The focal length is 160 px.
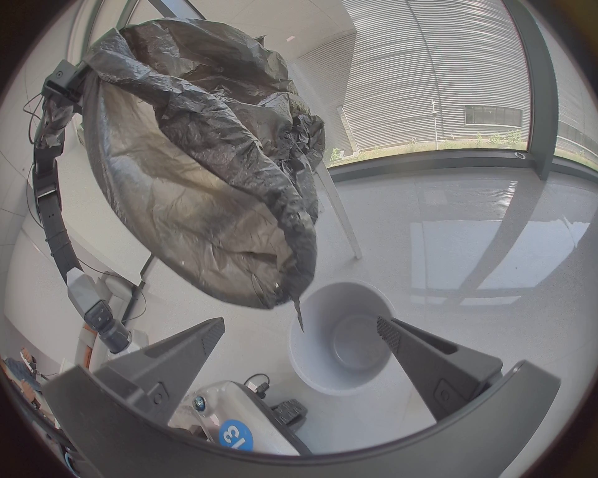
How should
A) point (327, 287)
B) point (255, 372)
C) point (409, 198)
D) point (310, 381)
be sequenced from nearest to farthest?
point (310, 381)
point (327, 287)
point (255, 372)
point (409, 198)

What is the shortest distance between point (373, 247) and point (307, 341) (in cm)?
42.3

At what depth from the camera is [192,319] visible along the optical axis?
34.62 inches

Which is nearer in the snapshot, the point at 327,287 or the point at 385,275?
the point at 327,287

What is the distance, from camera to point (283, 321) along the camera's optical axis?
23.52 inches

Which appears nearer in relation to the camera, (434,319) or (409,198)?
(434,319)

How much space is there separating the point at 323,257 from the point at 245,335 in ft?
1.625

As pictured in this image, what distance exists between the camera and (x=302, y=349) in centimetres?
31.4

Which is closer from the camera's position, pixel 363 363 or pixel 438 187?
pixel 363 363

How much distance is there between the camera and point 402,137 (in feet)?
2.148

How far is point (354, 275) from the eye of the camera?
0.572m

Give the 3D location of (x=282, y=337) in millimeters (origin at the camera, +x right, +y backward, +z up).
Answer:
(-62, -557, -376)

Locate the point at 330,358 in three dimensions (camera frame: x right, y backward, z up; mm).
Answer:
(87, -378, -332)

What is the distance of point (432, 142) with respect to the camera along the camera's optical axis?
0.598 meters

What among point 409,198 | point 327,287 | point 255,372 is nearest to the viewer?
point 327,287

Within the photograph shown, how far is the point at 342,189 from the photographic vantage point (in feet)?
2.945

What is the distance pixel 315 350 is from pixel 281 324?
27.3 centimetres

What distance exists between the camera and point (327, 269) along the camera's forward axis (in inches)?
25.41

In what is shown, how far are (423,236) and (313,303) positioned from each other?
0.477 m

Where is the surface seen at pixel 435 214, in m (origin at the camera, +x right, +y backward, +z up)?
(0.542, -0.520, 0.096)

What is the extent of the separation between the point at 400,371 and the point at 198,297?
3.920ft

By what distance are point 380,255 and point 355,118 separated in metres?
0.683

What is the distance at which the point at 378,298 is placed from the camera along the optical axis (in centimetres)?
26.5
